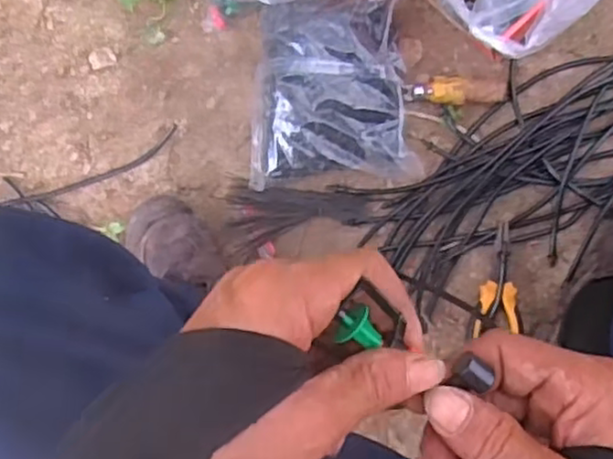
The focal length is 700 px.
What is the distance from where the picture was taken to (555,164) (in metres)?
0.723

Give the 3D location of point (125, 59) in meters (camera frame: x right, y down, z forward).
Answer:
(-0.212, -0.199, 0.837)

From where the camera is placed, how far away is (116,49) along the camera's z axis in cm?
83.9

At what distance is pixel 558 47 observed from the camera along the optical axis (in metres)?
0.750

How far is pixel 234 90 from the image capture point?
806 mm

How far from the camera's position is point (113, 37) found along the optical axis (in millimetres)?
840

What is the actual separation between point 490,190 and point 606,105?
0.481 ft

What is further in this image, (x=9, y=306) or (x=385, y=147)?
(x=385, y=147)

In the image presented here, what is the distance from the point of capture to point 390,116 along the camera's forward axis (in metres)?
0.753

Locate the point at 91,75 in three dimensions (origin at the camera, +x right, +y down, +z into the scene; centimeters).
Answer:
(-25.3, -18.2, 84.4)

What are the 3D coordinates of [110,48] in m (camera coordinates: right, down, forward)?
(-0.231, -0.213, 0.839)

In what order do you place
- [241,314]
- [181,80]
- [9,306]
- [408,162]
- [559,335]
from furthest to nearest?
[181,80]
[408,162]
[559,335]
[9,306]
[241,314]

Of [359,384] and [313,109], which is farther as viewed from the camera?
[313,109]

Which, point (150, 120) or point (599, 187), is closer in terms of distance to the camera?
point (599, 187)

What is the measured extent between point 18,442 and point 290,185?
1.720 ft

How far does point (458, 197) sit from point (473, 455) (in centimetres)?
52.5

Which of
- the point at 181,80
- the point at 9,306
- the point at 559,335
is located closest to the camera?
the point at 9,306

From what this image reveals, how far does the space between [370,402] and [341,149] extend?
541mm

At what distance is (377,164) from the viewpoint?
0.768 metres

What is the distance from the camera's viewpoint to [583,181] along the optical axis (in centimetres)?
73.4

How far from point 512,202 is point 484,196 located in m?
0.041

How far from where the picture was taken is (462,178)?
0.754 m

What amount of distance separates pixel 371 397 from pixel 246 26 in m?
0.658
